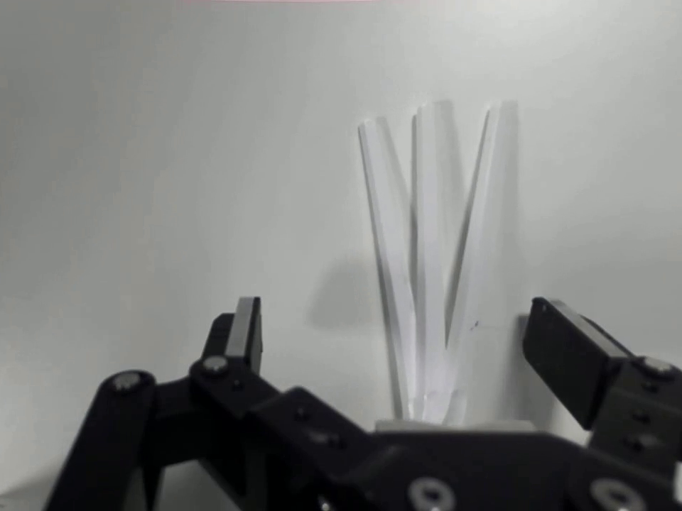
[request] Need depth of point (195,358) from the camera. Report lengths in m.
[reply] Depth: 0.175 m.
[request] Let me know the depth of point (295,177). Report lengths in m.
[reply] Close to 0.175 m.
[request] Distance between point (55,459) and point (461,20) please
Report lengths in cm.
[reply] About 22.0 cm.
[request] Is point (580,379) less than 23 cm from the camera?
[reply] Yes
